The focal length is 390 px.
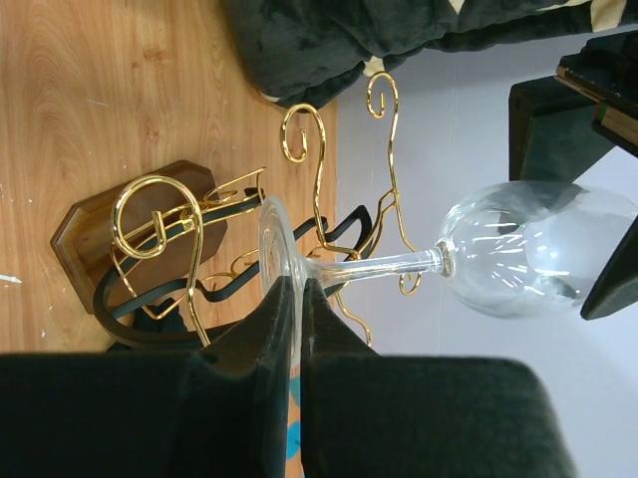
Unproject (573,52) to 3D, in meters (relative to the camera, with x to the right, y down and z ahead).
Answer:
(0.381, -0.273, 0.568)

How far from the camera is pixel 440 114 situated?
68.6 centimetres

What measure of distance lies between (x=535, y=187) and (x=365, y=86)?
0.638 m

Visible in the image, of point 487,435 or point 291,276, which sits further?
point 291,276

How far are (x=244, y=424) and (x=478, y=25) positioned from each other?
570 mm

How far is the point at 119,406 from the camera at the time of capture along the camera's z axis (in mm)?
31

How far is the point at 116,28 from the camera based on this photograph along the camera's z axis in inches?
16.37

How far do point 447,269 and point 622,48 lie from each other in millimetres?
118

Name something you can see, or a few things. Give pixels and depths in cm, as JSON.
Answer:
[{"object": "bowl", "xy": [528, 249], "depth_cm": 16.3}]

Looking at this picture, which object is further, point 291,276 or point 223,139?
point 223,139

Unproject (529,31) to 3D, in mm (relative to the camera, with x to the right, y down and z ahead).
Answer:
(273, -263, 491)

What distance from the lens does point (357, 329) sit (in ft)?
2.767

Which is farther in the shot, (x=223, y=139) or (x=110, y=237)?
(x=223, y=139)

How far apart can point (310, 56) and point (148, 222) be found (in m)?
0.291

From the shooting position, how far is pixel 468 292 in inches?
6.83

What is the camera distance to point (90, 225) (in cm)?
40.1

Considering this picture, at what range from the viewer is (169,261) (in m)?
0.489

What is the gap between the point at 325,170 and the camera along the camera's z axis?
0.787m
